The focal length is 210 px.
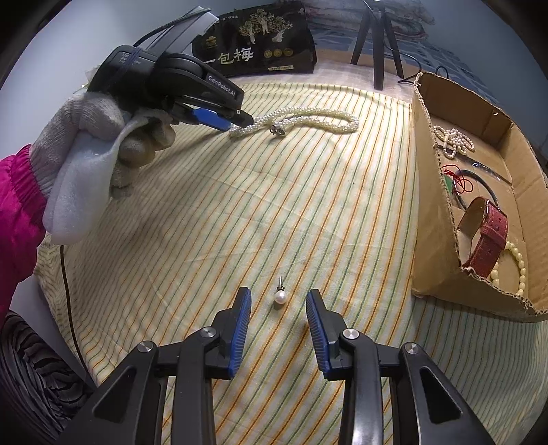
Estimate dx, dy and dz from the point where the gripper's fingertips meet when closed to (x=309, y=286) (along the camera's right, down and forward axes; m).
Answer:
(0.021, -0.003, 0.010)

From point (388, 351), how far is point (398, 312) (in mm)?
65

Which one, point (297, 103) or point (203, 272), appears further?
point (297, 103)

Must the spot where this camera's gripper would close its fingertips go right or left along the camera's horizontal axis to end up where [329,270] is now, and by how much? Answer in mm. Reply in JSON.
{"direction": "right", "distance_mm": 36}

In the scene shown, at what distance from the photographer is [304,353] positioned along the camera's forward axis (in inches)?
4.75

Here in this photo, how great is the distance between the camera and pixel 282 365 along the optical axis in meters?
0.119

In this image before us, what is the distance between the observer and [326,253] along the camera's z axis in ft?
0.479

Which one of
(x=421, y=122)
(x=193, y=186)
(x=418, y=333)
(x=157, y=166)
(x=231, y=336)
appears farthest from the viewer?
(x=157, y=166)

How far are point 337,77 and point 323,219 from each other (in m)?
0.289

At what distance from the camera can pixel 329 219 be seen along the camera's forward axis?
0.515ft

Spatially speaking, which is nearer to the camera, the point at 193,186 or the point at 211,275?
the point at 211,275

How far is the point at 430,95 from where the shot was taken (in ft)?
0.556

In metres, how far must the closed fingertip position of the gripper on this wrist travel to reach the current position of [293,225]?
0.056

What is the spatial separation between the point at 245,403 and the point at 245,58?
48.6 centimetres

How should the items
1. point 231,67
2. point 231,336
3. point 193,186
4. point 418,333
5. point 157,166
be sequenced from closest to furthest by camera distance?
1. point 231,336
2. point 418,333
3. point 193,186
4. point 157,166
5. point 231,67

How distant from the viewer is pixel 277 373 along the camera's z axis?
117 mm

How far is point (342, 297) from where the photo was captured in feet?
0.432

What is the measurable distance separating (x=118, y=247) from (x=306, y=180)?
0.212 m

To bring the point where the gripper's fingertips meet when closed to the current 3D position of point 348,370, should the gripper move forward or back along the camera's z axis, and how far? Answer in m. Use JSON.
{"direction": "back", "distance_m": 0.068}

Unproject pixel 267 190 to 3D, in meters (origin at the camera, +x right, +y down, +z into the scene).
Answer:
(-0.007, -0.041, 0.179)

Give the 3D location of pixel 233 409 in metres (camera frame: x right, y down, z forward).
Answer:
(-0.029, 0.119, 0.109)

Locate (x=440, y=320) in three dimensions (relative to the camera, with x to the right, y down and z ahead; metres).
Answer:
(0.117, 0.059, 0.107)

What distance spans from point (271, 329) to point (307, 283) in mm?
39

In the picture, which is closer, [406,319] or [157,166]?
[406,319]

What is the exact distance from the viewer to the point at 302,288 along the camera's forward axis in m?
0.139

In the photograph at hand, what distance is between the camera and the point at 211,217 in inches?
7.02
